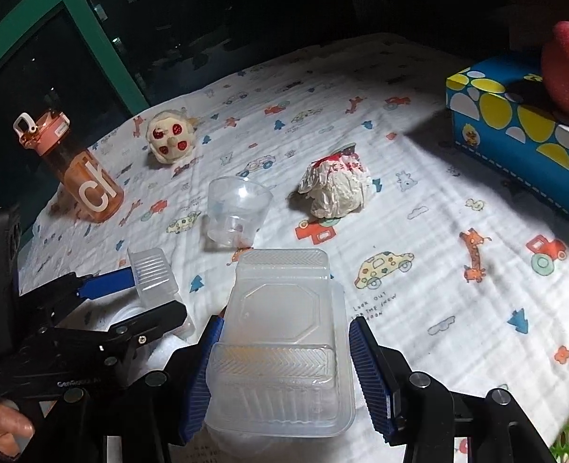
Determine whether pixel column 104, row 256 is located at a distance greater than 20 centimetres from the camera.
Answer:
Yep.
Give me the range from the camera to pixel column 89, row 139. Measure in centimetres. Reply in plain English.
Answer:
In this image, the depth of pixel column 89, row 139 is roughly 55.4 centimetres.
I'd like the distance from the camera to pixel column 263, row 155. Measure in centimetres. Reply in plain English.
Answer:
Relative to the camera, pixel column 263, row 155 sits at a depth of 37.6 centimetres.
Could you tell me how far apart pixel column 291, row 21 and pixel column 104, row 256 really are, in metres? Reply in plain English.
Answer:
Pixel column 291, row 21 and pixel column 104, row 256 are 0.632 metres apart.
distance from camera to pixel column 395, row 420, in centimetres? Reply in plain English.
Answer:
In camera coordinates, pixel column 395, row 420 has a depth of 6.1 centimetres.
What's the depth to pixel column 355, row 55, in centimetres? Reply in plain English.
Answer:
Looking through the camera, pixel column 355, row 55 is about 52.8 centimetres away.
